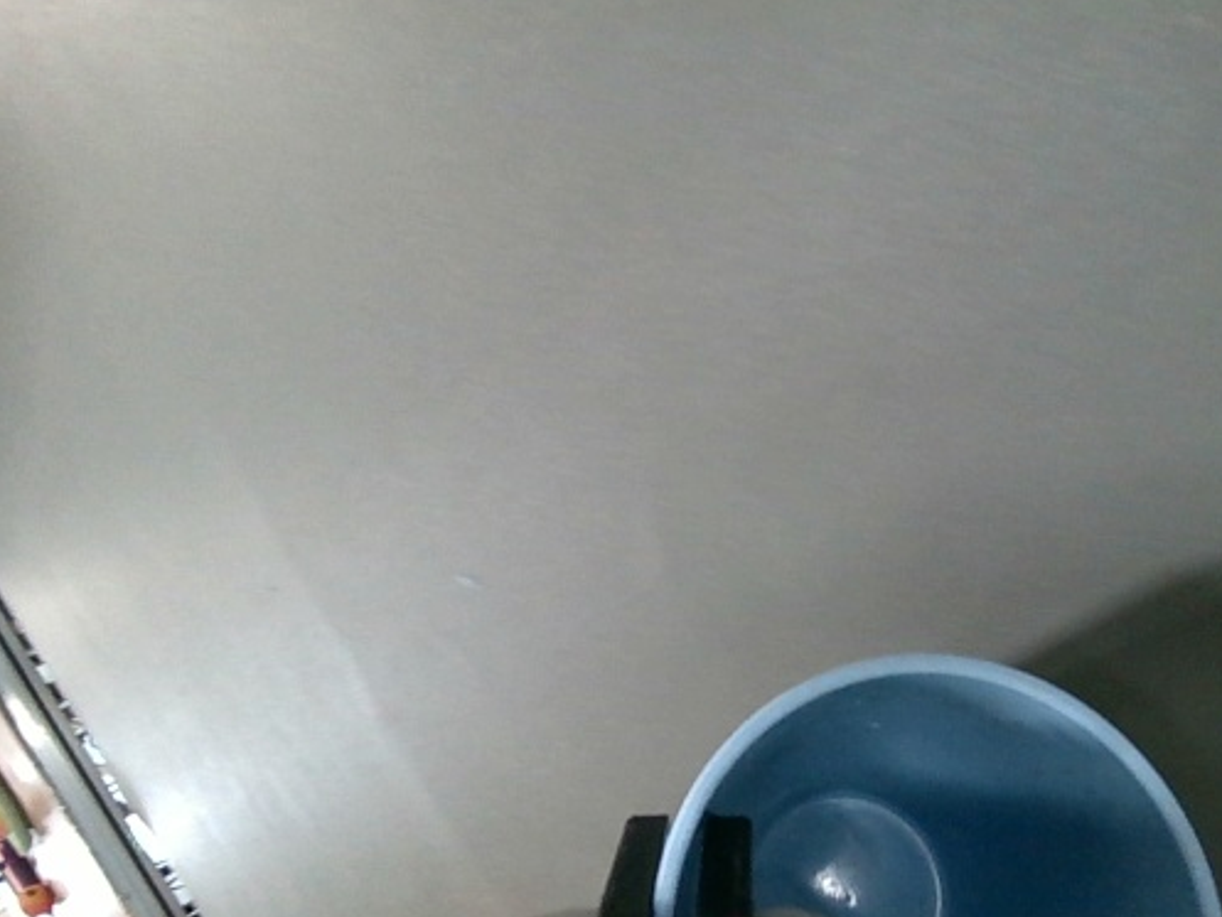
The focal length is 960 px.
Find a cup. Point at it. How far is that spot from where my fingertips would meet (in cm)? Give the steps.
Where the fingertips would meet: at (690, 914), depth ≈ 16.4 cm
Cup: at (940, 888), depth ≈ 20.3 cm
Forward = object depth - fingertip depth = 20.3 - 16.4 = 3.9 cm
Right of the fingertips ≈ 5.1 cm
Down from the fingertips ≈ 0.9 cm
Straight-line distance = √(forward² + right² + down²) = √(3.9² + 5.1² + 0.9²) = 6.5 cm
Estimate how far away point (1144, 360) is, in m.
0.158
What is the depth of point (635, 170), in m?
0.214
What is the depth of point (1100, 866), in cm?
16.0
